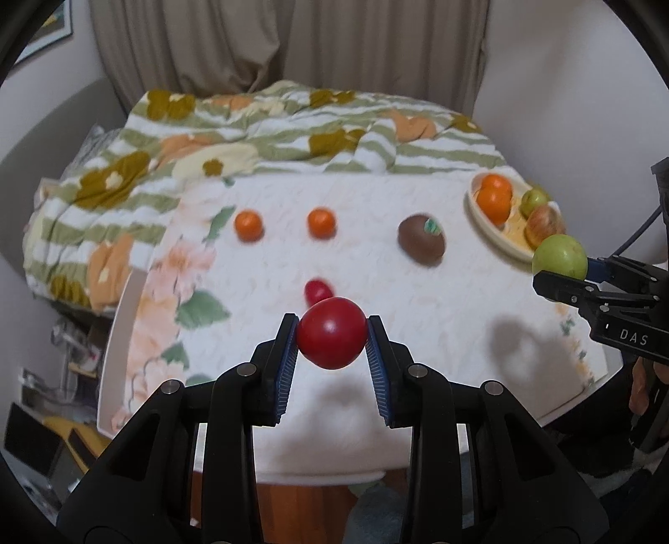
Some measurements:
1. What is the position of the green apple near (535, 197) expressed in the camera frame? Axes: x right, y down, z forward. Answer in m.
(0.342, -0.100, 0.329)
